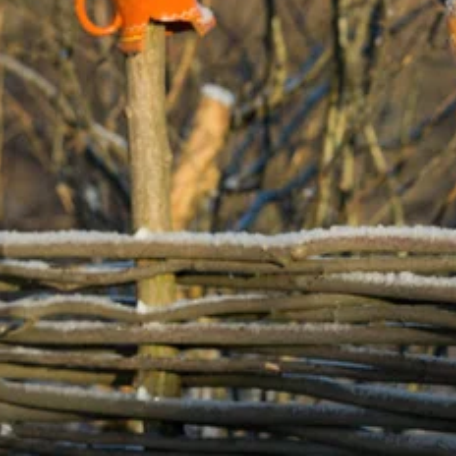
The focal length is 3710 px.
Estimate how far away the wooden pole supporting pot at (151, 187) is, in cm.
374.0
